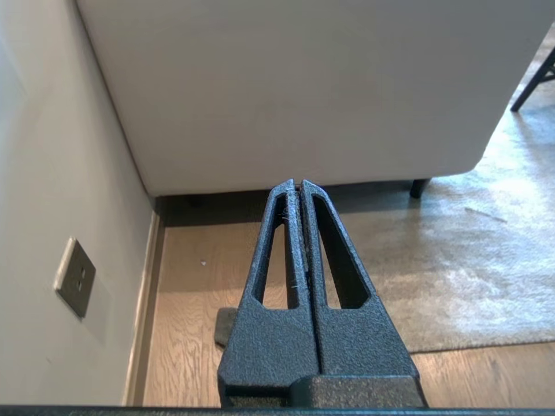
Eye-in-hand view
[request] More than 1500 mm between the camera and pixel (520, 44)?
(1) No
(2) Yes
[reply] (1) No
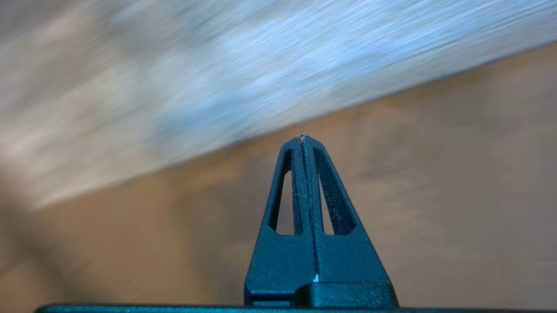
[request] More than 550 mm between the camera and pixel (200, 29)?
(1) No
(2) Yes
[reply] (1) No
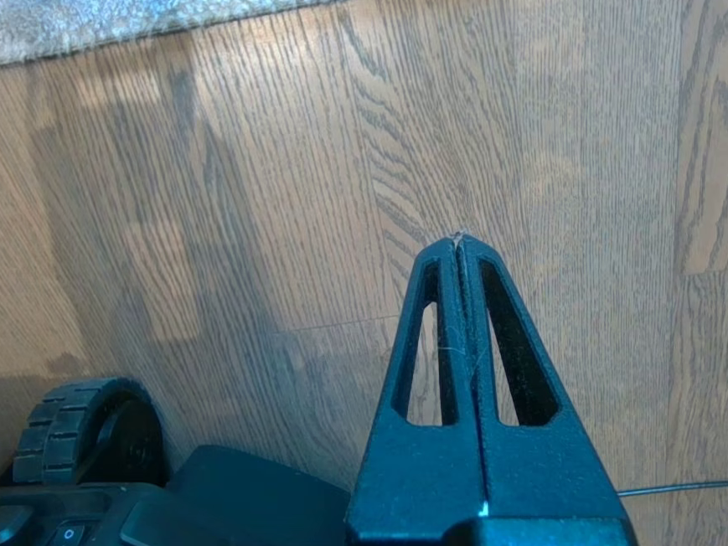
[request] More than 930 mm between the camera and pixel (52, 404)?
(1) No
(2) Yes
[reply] (1) No
